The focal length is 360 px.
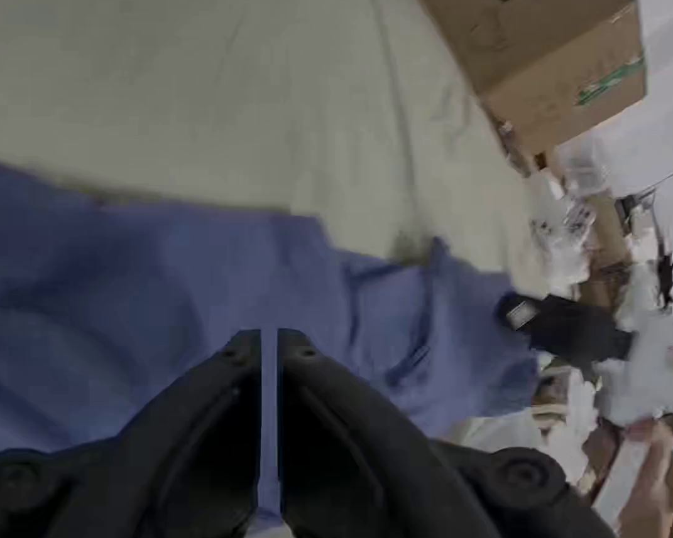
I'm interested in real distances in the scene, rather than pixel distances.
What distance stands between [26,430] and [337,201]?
23.3 cm

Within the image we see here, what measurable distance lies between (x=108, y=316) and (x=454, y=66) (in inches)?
32.26

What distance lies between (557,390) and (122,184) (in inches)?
41.55

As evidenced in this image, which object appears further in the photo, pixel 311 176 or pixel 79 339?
pixel 311 176

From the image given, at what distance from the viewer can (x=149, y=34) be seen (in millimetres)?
173

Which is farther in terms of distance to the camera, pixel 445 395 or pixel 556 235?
pixel 556 235

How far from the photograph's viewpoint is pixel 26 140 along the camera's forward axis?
11.4 cm

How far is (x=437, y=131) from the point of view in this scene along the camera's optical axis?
453 millimetres

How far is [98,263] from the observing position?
0.129 metres

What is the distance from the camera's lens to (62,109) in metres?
0.128

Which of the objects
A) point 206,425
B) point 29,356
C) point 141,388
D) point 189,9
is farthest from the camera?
point 189,9

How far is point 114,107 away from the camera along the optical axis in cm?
15.0

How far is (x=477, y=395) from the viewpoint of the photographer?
30.0 cm

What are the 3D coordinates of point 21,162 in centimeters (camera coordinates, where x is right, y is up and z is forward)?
(-14.0, 4.1, 11.1)

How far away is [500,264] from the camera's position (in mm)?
481

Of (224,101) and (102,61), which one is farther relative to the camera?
(224,101)

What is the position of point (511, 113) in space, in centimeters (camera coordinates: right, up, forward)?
(49.2, 38.5, 84.2)

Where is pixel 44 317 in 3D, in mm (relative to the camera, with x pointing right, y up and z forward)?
(-114, -27, 111)

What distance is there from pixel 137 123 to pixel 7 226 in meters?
0.091

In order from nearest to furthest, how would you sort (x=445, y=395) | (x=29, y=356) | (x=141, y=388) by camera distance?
(x=29, y=356) → (x=141, y=388) → (x=445, y=395)

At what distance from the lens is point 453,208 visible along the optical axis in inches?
16.12

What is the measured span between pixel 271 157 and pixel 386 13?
0.480 m

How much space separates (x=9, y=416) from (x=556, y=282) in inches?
34.93
